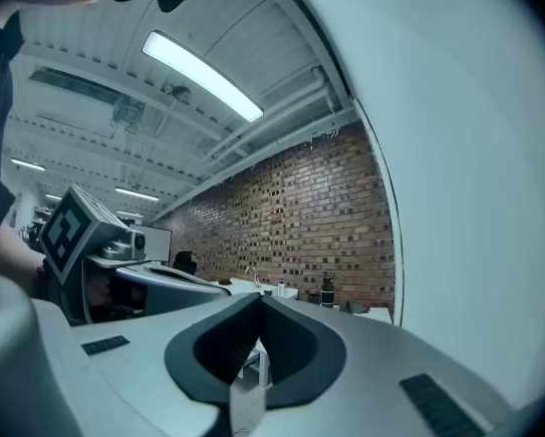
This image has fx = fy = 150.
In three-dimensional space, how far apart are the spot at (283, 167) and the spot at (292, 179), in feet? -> 0.8 feet
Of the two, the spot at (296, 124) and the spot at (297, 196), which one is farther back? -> the spot at (296, 124)
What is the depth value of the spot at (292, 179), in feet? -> 5.7 feet
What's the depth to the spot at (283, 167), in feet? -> 6.0 feet
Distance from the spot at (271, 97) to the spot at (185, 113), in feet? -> 3.5 feet
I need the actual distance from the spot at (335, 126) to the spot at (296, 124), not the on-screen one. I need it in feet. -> 2.1 feet
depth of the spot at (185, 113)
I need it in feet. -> 4.9 feet
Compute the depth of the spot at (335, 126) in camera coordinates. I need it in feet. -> 4.9 feet
